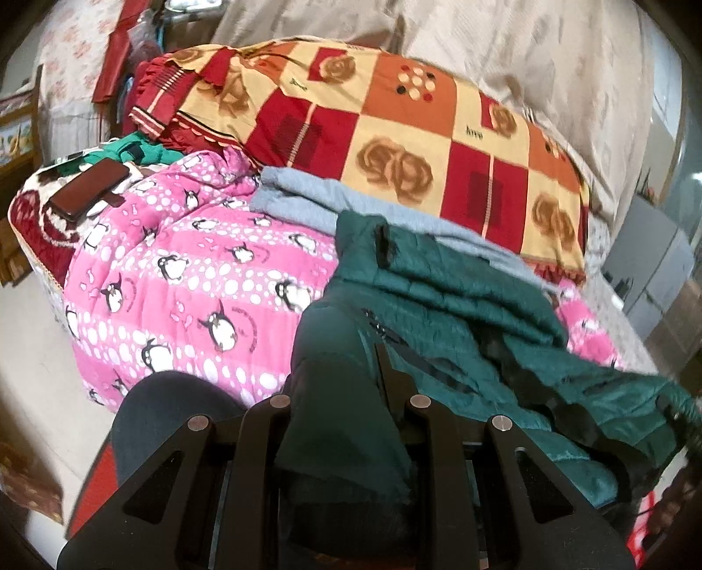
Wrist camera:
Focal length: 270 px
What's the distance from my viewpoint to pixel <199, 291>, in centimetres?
Approximately 30cm.

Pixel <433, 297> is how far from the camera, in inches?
Close to 13in.

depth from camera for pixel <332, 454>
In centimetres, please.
It's 6cm away.

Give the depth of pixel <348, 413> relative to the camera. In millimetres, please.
That's 73mm.

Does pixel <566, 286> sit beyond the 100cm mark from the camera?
no

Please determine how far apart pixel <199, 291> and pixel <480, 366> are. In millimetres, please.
~355mm

